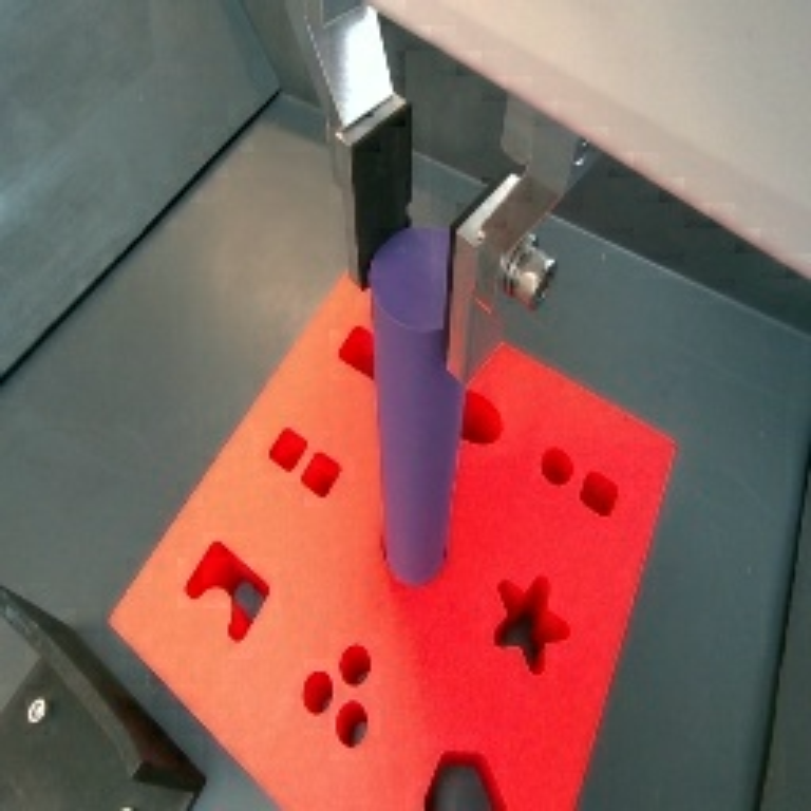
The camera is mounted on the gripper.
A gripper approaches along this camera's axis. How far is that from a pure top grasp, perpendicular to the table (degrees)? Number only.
33

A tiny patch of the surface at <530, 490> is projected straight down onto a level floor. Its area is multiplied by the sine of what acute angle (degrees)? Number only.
89

